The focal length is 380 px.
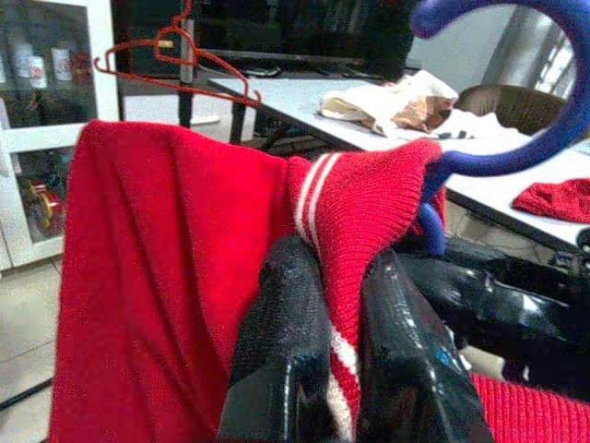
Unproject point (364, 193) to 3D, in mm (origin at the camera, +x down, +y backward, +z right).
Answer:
(-6, -74, 13)

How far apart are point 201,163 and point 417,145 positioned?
0.058 m

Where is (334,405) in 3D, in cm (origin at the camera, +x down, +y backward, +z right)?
(3.0, -6.1, 0.6)

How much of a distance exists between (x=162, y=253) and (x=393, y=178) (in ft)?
0.230

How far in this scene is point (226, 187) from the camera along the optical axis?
104mm

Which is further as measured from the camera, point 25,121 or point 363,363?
point 25,121

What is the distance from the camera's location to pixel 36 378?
2.784 feet

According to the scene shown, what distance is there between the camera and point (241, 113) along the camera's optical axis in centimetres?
88.0

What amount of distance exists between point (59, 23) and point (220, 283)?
3.603 feet

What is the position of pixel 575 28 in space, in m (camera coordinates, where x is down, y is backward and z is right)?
(-0.034, -0.064, 0.048)

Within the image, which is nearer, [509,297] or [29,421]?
[509,297]

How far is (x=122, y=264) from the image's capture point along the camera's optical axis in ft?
0.384

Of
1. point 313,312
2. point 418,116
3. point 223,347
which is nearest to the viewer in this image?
point 313,312

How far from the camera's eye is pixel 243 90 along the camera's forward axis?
0.841 m

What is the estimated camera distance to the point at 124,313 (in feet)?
0.387

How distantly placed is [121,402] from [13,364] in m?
1.005

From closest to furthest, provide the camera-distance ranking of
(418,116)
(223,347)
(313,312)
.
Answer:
(313,312)
(223,347)
(418,116)

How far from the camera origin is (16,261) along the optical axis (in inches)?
40.76

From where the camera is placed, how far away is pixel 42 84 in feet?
3.038

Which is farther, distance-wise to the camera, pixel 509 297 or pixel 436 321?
pixel 509 297

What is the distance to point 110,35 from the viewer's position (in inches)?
37.23

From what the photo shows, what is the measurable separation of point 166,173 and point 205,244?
0.083 ft

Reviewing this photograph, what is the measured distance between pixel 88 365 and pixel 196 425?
0.143 ft
